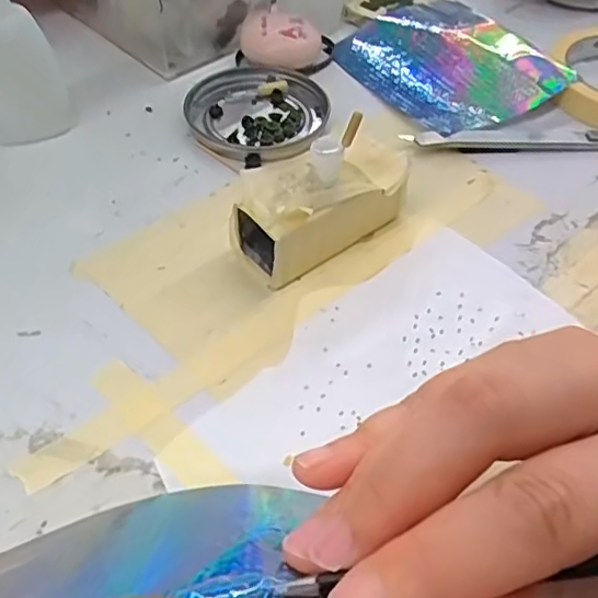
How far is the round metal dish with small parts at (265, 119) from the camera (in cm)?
36.0
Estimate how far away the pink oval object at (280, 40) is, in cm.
39.2
